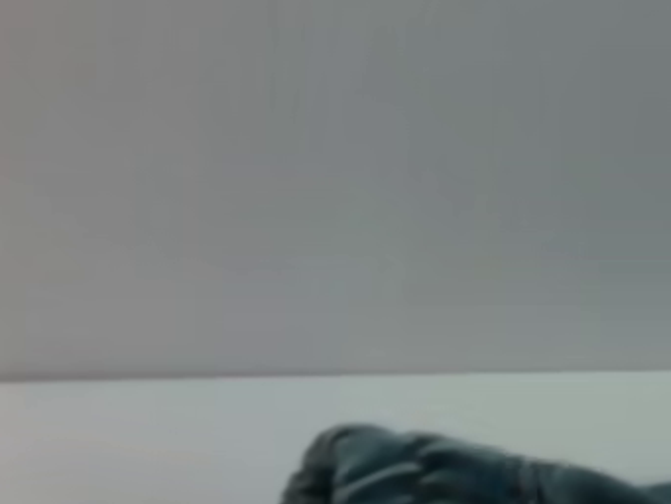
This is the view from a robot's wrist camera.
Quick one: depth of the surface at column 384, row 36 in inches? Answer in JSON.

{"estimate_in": 12.5}

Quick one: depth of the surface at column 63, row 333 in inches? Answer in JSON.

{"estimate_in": 14.1}

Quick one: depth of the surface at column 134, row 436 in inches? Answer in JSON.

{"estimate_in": 13.7}

